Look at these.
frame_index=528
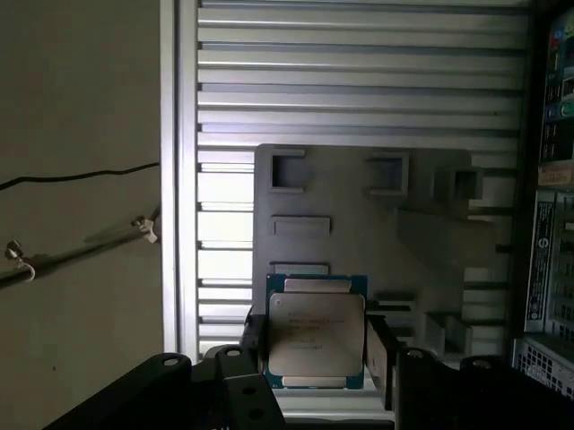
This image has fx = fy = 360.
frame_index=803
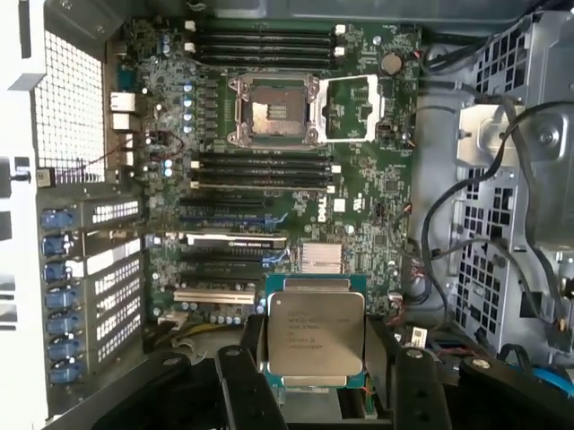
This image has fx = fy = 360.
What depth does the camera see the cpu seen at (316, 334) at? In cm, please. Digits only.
15.7

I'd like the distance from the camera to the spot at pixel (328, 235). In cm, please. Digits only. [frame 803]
38.2

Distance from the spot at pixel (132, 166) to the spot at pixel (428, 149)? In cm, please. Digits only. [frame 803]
31.7

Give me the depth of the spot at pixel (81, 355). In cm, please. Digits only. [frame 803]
28.4

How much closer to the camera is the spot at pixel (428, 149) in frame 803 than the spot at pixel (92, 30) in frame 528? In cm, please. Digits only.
73.5

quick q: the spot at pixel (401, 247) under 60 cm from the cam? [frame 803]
yes

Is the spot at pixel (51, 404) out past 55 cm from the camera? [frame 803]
no

